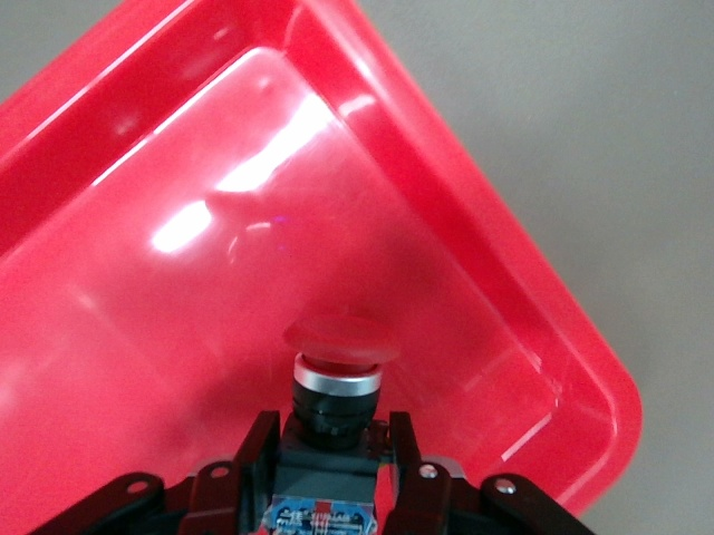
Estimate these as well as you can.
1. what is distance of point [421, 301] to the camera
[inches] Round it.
approximately 8 in
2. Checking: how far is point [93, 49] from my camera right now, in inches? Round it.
approximately 5 in
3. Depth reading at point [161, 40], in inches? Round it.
approximately 5 in
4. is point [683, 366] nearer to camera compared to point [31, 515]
no
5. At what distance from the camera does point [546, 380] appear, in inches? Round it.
approximately 8 in
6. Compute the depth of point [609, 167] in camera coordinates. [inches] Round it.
approximately 8 in
